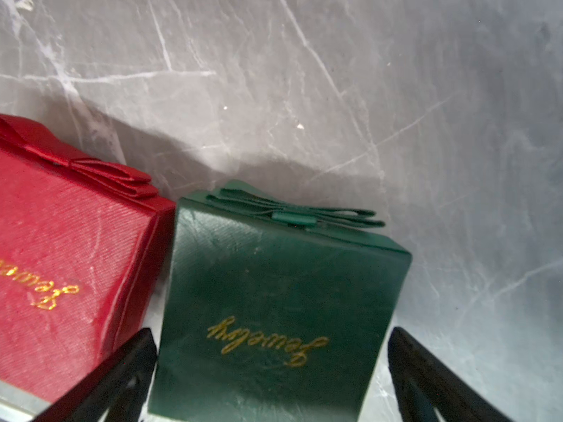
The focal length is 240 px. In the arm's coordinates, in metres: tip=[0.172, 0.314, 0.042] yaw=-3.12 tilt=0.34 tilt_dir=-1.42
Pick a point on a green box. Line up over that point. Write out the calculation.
Green box: pixel (269, 292)
Where the gripper would land: (272, 340)
Error right in the image ≈ -0.002 m
Error up in the image ≈ 0.023 m
Image right, in the arm's axes = (cos(yaw), sin(yaw)) = (cos(-3.12), sin(-3.12)) = (-1.000, -0.022)
Image up, in the arm's axes = (-sin(yaw), cos(yaw)) = (0.022, -1.000)
Move = error right × image right + error up × image up = -0.002 × (-1.000, -0.022) + 0.023 × (0.022, -1.000) = (0.003, -0.023) m
Goal = tip + move = (0.172, 0.314) + (0.003, -0.023) = (0.175, 0.291) m
Distance to move = √(0.003² + (-0.023)²) = 0.023 m
Lined up before the move (within 0.02 m)? 0.023 ≥ 0.02, so no
